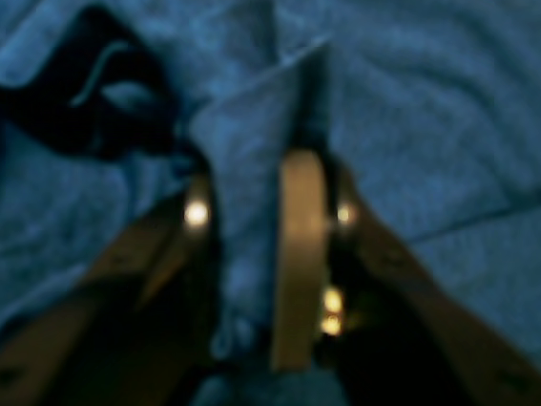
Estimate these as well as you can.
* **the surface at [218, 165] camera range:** 0.103 meters
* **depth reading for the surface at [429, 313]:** 0.072 meters
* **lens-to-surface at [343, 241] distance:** 0.092 meters
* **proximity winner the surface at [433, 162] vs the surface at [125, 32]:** The surface at [125, 32]
